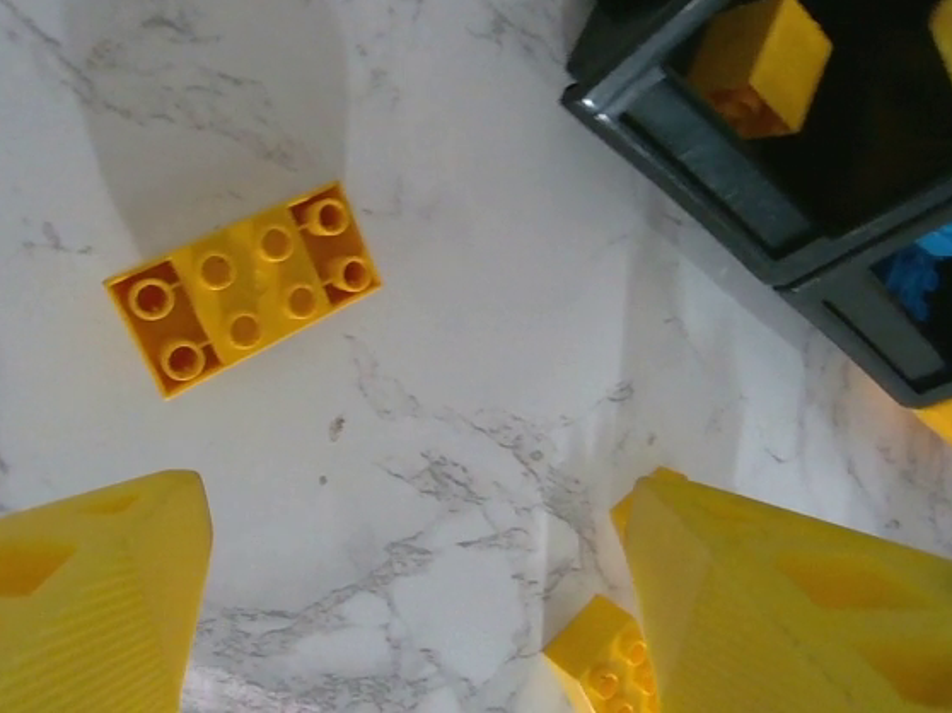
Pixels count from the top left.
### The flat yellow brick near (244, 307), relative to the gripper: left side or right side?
left

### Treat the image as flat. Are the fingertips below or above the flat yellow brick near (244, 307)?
below

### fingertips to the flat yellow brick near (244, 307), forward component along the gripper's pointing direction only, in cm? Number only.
7.5

